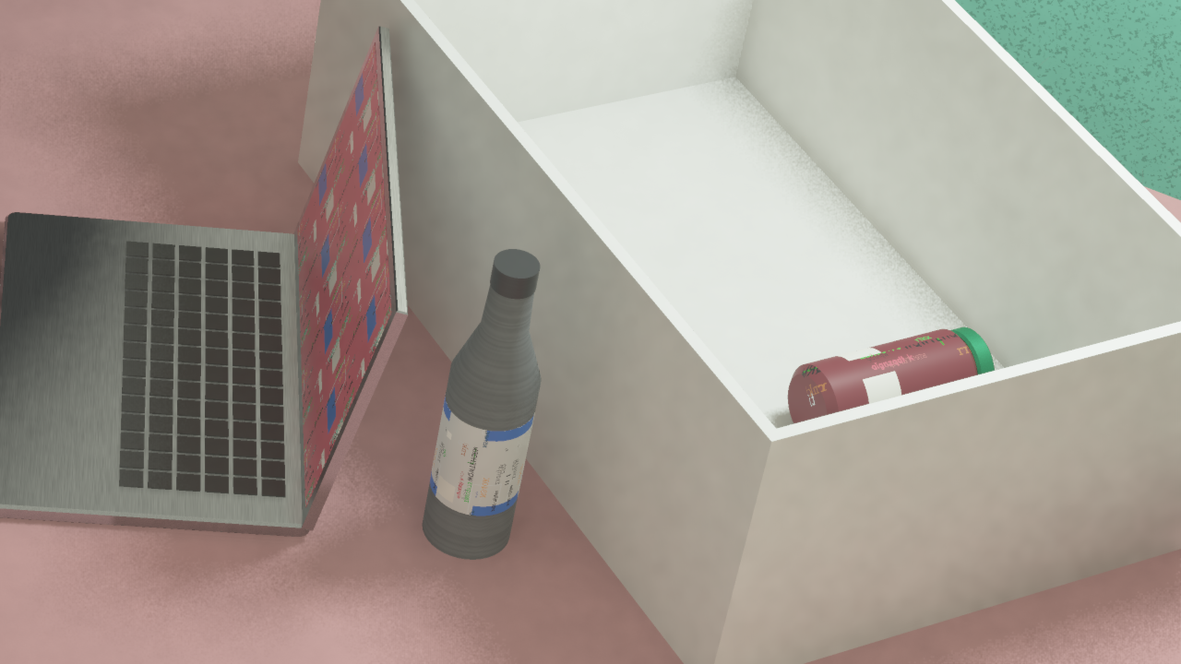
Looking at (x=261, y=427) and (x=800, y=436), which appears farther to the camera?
(x=261, y=427)

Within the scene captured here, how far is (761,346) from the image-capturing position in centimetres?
263.6

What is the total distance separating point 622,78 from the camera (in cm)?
283.4

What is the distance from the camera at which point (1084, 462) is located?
7.898 feet

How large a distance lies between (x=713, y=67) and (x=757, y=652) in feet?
2.22

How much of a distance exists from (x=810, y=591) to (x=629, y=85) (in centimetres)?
63.3

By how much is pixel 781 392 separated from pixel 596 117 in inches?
13.32

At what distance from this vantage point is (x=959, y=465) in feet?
7.66

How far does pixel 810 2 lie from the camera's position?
2785 mm

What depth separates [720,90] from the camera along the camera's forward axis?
2.88 metres

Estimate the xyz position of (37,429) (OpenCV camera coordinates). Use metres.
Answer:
(-0.373, 0.066, 2.424)

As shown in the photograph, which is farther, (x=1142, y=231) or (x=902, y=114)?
(x=902, y=114)

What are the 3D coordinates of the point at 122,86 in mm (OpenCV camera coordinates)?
(-359, -189, 2761)

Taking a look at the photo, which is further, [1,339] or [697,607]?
[1,339]

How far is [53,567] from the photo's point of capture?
7.679 ft

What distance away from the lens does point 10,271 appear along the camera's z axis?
8.358 feet

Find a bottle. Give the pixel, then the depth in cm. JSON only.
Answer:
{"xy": [486, 420], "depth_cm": 233.4}

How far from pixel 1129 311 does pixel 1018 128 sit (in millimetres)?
164
